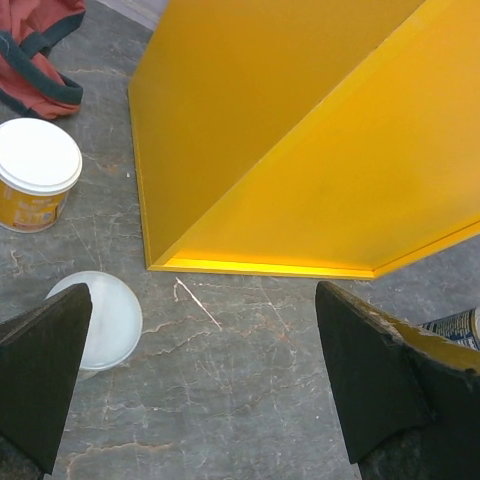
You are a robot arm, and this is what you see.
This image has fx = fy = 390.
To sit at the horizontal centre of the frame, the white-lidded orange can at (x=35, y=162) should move right.
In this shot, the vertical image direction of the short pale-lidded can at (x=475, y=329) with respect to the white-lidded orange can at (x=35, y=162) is down.
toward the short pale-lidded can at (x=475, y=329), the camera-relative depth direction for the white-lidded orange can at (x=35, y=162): farther
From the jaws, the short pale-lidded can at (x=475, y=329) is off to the right as seen in the photo.
